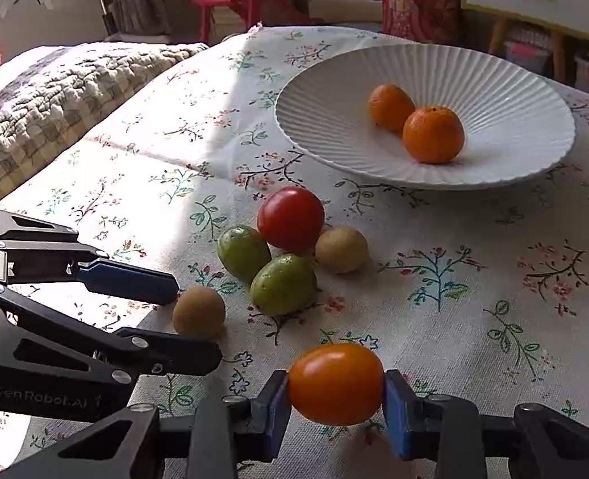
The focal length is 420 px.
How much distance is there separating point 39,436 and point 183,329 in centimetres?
10.5

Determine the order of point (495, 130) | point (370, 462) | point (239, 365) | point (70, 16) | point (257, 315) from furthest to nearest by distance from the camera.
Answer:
point (70, 16), point (495, 130), point (257, 315), point (239, 365), point (370, 462)

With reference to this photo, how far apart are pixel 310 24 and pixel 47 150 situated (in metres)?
1.214

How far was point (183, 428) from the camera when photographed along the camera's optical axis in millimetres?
87

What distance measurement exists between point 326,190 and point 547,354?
0.170 m

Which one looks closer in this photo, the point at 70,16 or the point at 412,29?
the point at 412,29

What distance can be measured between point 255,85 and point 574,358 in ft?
1.225

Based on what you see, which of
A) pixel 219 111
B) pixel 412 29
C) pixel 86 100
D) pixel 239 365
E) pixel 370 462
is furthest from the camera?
pixel 412 29

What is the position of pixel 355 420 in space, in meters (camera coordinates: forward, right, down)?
(0.128, 0.019, 0.059)

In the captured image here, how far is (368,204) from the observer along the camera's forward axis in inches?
10.28

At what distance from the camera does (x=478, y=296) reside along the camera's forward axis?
198 mm

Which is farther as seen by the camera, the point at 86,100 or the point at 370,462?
the point at 86,100

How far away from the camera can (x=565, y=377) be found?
0.161 metres

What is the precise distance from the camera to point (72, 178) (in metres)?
0.354

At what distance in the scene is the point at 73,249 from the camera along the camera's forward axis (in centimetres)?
18.9

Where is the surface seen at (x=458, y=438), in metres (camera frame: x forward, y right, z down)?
(0.071, 0.032, 0.038)

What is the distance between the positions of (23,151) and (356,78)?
1.167 feet

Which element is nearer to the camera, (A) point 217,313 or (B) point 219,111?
(A) point 217,313

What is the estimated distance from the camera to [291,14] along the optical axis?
1329 mm

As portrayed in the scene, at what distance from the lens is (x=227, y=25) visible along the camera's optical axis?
63.93 inches

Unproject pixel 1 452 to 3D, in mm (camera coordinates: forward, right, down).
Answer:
(175, -171, 113)

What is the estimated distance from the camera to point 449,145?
25.4 centimetres

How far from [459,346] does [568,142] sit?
15.2 centimetres
